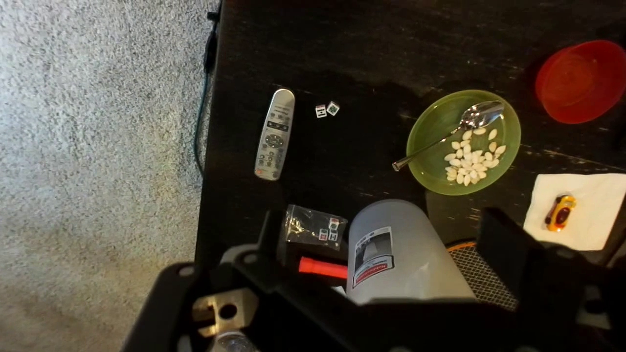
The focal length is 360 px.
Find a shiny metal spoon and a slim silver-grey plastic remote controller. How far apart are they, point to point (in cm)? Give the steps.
Shiny metal spoon: pixel (477, 117), depth ≈ 58.0 cm
Slim silver-grey plastic remote controller: pixel (275, 135), depth ≈ 59.4 cm
Gap in the image plane ≈ 32.9 cm
Depth gap = 59.4 - 58.0 = 1.4 cm
Straight-line distance = √(gap in the image plane² + depth gap²) = √(32.9² + 1.4²) = 32.9 cm
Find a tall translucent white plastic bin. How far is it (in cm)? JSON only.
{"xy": [406, 249], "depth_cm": 48.6}
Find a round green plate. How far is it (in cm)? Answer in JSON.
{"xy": [435, 122], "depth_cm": 60.0}
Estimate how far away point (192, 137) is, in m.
1.060
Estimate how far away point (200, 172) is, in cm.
111.3
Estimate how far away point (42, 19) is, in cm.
92.3
